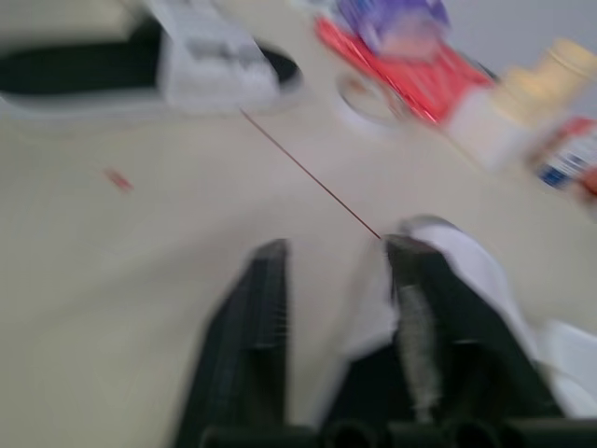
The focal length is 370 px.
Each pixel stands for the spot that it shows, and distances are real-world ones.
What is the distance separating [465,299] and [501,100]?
0.39m

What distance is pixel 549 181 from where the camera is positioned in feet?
1.51

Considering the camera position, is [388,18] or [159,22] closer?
[159,22]

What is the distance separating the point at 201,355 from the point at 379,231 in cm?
25.1

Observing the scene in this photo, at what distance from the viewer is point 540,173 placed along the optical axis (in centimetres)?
46.0

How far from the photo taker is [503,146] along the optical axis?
0.40 metres

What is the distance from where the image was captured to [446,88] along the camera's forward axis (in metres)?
0.47

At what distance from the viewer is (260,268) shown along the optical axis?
81mm

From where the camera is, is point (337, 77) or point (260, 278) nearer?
point (260, 278)

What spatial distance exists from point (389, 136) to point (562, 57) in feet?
0.59

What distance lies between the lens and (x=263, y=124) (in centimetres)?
33.7

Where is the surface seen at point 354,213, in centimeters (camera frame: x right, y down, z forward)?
(4.4, -1.1, 30.6)

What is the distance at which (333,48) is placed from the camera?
1.546ft

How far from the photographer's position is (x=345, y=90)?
419 millimetres

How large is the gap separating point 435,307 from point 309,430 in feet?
0.11

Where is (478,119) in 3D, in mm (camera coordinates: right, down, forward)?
(195, -118, 400)

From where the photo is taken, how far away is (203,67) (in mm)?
280

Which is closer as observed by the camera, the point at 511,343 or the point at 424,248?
the point at 511,343

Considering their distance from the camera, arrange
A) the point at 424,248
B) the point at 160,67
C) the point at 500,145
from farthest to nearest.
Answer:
the point at 500,145
the point at 160,67
the point at 424,248

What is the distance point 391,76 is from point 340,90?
0.07 metres

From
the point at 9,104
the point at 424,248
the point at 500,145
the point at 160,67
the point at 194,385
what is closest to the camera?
the point at 194,385

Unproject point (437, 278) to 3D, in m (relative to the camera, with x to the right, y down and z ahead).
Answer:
(0.028, 0.010, 0.074)

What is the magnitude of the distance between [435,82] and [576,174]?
20.6 centimetres
